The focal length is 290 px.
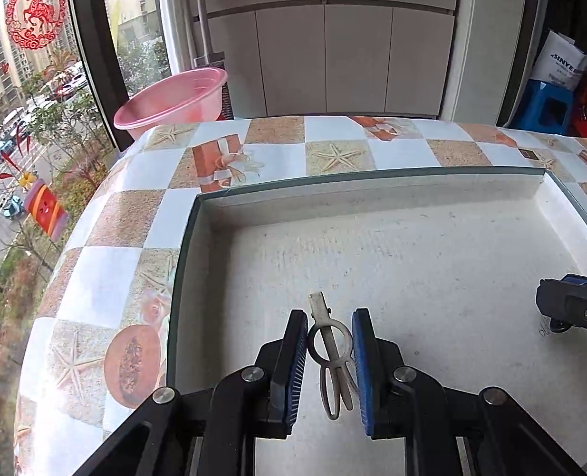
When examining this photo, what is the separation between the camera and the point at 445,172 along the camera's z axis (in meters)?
0.185

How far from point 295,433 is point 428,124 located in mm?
329

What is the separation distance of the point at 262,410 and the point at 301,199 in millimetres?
144

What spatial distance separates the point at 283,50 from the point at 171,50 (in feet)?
1.679

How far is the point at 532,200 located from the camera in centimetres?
20.1

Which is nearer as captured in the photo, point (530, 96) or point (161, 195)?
point (161, 195)

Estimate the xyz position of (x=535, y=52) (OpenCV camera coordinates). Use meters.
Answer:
(1.071, -0.880, 0.789)

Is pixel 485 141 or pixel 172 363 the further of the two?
pixel 485 141

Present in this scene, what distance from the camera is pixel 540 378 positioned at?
108 mm

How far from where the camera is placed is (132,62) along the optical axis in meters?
0.904

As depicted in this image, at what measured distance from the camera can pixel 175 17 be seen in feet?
3.014

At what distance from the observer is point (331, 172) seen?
0.811 feet

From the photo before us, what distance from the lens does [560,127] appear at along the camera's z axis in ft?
3.373

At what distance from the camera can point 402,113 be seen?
1308mm

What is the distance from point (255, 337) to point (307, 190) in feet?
0.318

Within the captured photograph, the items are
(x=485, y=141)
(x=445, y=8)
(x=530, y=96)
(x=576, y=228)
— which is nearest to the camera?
(x=576, y=228)

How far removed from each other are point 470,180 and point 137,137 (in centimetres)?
88.2

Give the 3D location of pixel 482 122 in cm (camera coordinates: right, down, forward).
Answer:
(90.0, -57.7, 113.4)

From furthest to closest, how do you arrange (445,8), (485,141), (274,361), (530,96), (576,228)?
(530,96)
(445,8)
(485,141)
(576,228)
(274,361)

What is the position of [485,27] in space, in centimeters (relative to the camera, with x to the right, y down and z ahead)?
(74.9, -89.0, 77.8)

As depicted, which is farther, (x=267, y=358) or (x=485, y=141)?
(x=485, y=141)

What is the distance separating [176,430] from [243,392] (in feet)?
0.075

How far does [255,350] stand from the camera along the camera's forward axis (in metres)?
0.148
